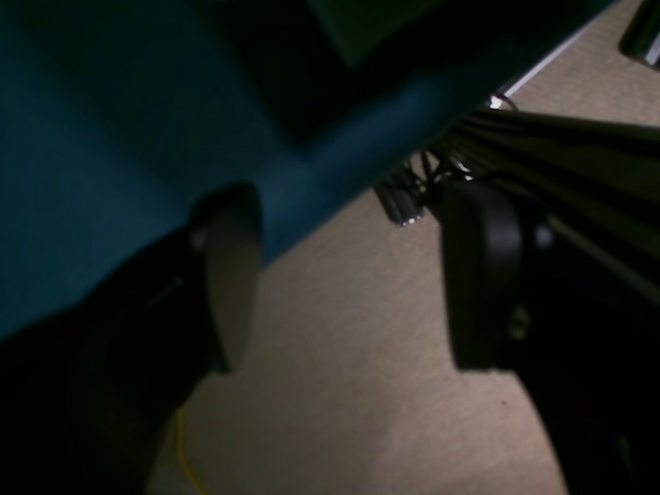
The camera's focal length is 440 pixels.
1. What's the distance to the spot at [446, 427] from the camera position? I need it in cm.
Roughly 104.3 centimeters.
2. Say the depth of the spot at [233, 393]. I need it in cm.
Close to 109.1 centimeters.
3. Check: the spot at [322, 376] nearer than 55 centimeters to camera? True or false?
False.
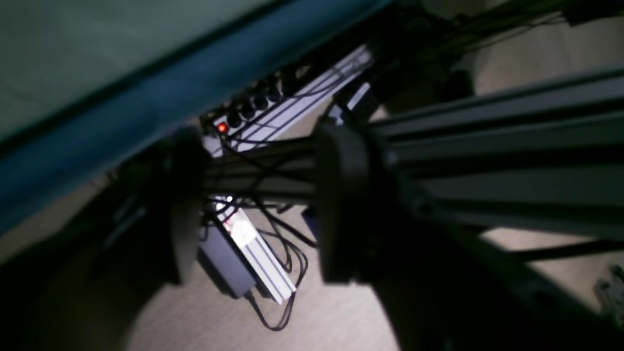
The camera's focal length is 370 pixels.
4. What's the distance to the spot at [64, 66] from the camera position? I need it in cm.
Roughly 13.4 centimeters.
5. Say the depth of the spot at [427, 20]. I need it in cm.
Close to 118.8 centimeters.
6. Check: the spot at [489, 69] nearer than 80 centimeters to camera? True or false?
False.
